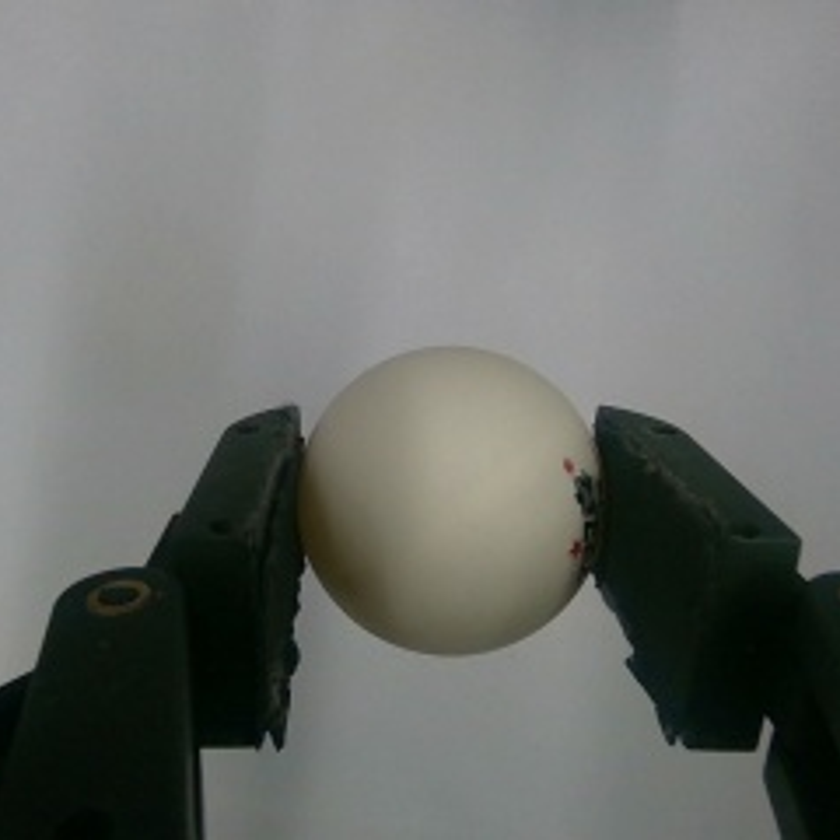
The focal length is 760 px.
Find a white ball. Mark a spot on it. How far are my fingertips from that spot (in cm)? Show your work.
Where the fingertips would meet: at (446, 470), depth ≈ 11.4 cm
White ball: at (449, 460), depth ≈ 7.9 cm
Forward = object depth - fingertip depth = 7.9 - 11.4 = -3.5 cm
Right of the fingertips ≈ -0.3 cm
Down from the fingertips ≈ -0.3 cm
Straight-line distance = √(forward² + right² + down²) = √((-3.5)² + (-0.3)² + (-0.3)²) = 3.5 cm
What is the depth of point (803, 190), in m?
0.263
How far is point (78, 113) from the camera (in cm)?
30.2
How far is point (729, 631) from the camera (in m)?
0.064
